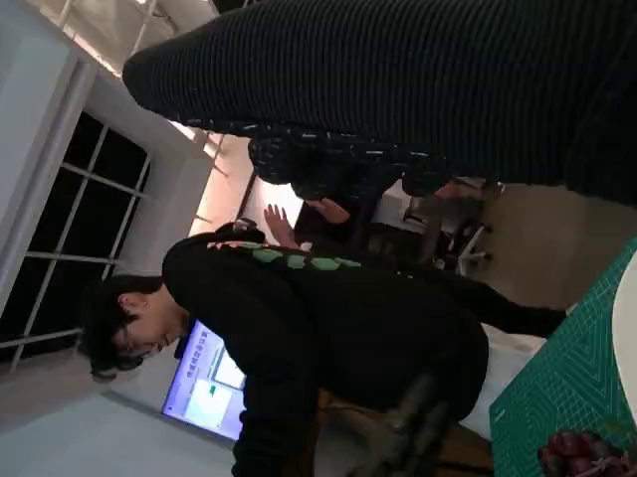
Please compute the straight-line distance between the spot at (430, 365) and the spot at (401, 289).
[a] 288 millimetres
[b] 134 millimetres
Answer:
[b] 134 millimetres
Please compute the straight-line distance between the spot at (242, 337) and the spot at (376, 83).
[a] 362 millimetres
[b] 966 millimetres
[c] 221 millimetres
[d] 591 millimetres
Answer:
[d] 591 millimetres
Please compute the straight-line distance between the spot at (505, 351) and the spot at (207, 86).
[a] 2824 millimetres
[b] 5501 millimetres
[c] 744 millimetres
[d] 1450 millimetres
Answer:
[c] 744 millimetres
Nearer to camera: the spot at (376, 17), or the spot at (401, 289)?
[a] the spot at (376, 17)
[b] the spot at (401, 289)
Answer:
[a] the spot at (376, 17)
